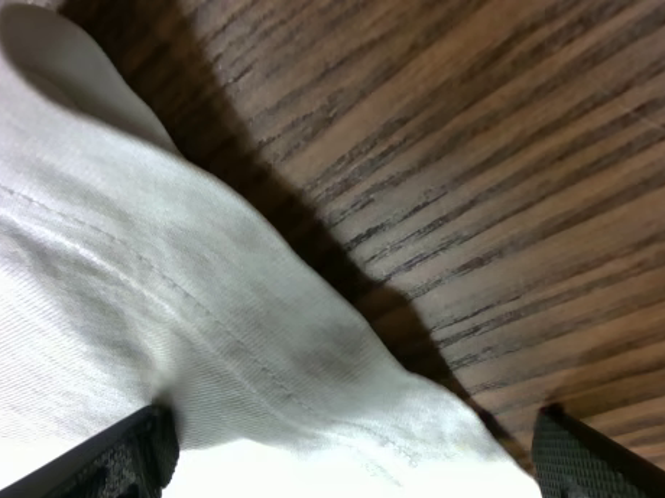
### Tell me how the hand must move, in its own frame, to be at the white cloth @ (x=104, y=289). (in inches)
left 1.6 inches; up 1.4 inches; back 0.2 inches

